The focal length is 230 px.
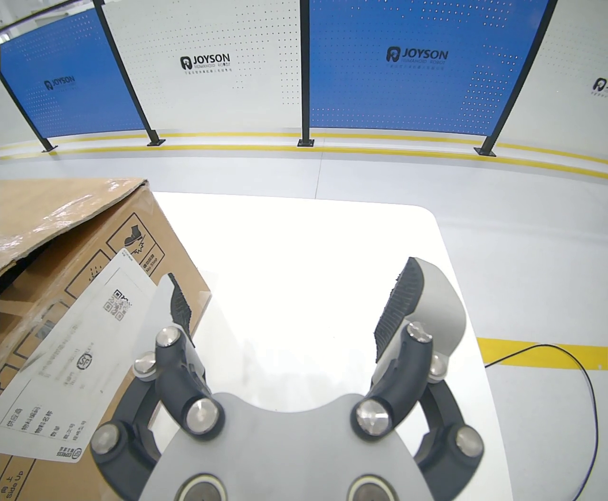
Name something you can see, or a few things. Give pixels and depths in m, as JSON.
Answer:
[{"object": "box", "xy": [143, 228], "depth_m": 0.186}]

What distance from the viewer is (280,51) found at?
62.18 inches

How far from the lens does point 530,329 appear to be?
0.81 meters

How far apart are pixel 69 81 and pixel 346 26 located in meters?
2.37

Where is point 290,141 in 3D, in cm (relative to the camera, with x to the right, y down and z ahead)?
(-5.6, -95.4, 200.4)

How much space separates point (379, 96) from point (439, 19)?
1.843 feet

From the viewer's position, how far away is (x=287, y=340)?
25.5 cm

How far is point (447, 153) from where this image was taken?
5.864ft

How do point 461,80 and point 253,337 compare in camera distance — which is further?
point 461,80

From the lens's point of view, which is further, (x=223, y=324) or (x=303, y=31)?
(x=303, y=31)

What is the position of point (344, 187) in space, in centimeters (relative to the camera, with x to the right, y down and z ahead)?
(30.9, -41.0, 151.6)

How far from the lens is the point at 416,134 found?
6.247ft

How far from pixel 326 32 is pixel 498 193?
156.7 centimetres

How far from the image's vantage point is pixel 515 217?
4.161 feet

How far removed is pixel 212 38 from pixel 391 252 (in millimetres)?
2104

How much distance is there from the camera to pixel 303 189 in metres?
1.52

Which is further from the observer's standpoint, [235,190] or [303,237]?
[235,190]

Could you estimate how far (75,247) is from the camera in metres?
0.14
